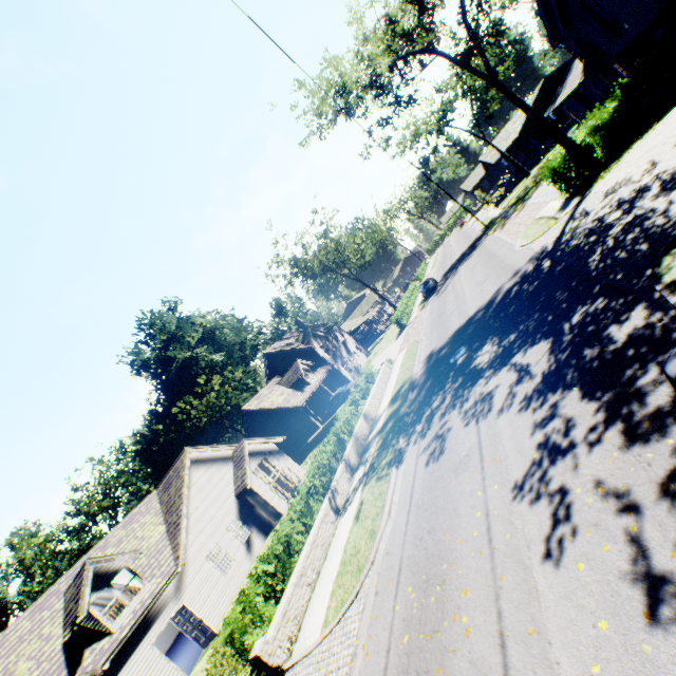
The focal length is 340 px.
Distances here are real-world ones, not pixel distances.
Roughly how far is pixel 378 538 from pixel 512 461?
15.4 feet

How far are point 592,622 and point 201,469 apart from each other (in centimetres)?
2255

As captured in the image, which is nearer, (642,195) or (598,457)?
(598,457)

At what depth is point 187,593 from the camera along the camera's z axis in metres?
17.3

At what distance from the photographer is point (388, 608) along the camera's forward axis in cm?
741

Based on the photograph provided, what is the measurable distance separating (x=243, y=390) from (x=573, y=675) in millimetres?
67824

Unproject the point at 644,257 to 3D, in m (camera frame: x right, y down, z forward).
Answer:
(7.94, -2.09, 8.74)

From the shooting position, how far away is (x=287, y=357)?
43812 mm

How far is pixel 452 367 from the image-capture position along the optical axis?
1530 cm

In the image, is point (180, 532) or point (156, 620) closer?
point (156, 620)

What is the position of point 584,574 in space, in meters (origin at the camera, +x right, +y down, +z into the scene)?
(3.38, 3.24, 4.63)

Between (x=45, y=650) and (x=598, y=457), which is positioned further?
(x=45, y=650)

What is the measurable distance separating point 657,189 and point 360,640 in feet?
50.7

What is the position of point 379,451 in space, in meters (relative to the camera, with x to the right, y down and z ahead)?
(1.86, 5.06, 15.07)

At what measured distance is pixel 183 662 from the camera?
17516mm

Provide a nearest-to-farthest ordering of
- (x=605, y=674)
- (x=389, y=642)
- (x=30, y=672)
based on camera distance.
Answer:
(x=605, y=674) < (x=389, y=642) < (x=30, y=672)

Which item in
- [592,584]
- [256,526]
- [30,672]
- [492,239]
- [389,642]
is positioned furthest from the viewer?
[492,239]

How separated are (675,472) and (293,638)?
1032 centimetres

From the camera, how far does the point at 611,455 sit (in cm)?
558

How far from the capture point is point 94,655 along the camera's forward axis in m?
14.2

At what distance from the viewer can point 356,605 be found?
8.45 metres

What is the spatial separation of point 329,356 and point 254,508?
22917 millimetres

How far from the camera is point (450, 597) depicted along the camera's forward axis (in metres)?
6.23
